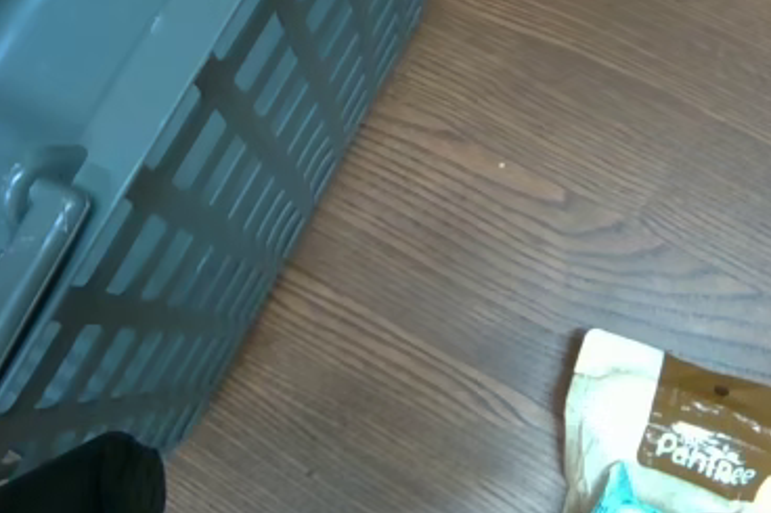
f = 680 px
Prompt: From the middle of the image, which direction, left or right, should a sideways sweep go so that it meets the beige snack pouch on its way to the border?
Options: right | left
Response: right

Prompt: Which way should the camera pan to push the beige snack pouch out of the frame as quickly as possible: right or left?
Options: right | left
Response: left

